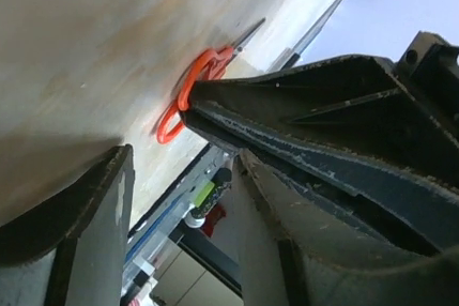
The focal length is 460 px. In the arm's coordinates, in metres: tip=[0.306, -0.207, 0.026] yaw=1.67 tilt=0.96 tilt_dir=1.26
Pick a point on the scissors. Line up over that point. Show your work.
Scissors: at (209, 66)
Spot straight below the gripper: (136, 128)
Error right in the picture ≈ 0.039 m
Error up in the picture ≈ -0.014 m, ignoring height (the point only appears above the landing spot because of the viewpoint)
Picture right, in the arm's axes = (cos(yaw), sin(yaw)) = (cos(1.67), sin(1.67)) = (-0.099, 0.995)
Picture up, in the arm's axes = (-sin(yaw), cos(yaw)) = (-0.995, -0.099)
Move = error right × picture right + error up × picture up = 0.039 × (-0.099, 0.995) + (-0.014) × (-0.995, -0.099) = (0.010, 0.040) m
New position = tip + move = (0.306, -0.207) + (0.010, 0.040) = (0.316, -0.167) m
Length of the move = √(0.010² + 0.040²) = 0.041 m
Lined up to begin with (within 0.02 m)? 0.041 ≥ 0.02, so no
